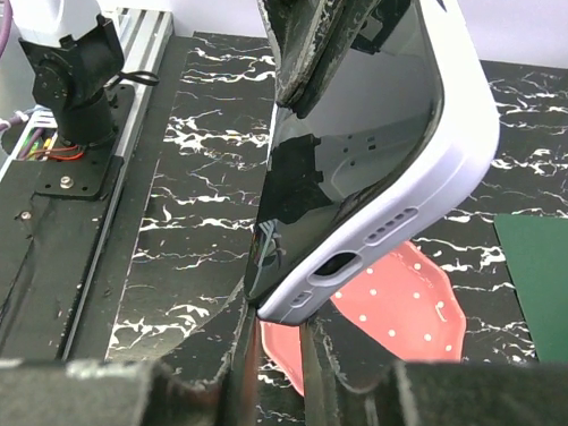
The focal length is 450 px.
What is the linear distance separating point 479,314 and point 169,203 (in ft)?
1.14

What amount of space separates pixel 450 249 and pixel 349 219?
450mm

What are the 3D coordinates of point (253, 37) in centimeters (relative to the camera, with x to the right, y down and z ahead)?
(-4.9, -28.1, 72.1)

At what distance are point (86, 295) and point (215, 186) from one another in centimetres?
18.3

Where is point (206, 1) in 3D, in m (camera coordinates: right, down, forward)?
(-0.125, -0.344, 0.731)

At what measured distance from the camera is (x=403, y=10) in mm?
101

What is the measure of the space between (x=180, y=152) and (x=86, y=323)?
0.23 m

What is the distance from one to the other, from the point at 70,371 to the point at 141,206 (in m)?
0.48

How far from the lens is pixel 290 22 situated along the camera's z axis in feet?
0.58

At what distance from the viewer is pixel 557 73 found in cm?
74.1

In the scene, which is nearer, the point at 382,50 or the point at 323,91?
the point at 382,50

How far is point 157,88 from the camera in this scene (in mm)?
631

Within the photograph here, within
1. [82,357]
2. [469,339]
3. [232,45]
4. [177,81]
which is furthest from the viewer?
[232,45]

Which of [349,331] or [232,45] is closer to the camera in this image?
[349,331]

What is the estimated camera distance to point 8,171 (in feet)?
1.64

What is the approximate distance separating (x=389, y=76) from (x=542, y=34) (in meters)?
0.82

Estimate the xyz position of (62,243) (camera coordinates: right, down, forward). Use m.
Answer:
(-0.225, 0.031, 0.449)

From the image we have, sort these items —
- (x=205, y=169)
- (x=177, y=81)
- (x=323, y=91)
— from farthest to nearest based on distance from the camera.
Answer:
(x=177, y=81)
(x=205, y=169)
(x=323, y=91)

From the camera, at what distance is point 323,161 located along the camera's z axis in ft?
0.36

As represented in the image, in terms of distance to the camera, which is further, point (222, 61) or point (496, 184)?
point (222, 61)

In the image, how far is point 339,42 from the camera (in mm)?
138

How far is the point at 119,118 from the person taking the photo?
564mm

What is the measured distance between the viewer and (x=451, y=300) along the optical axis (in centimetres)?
42.6
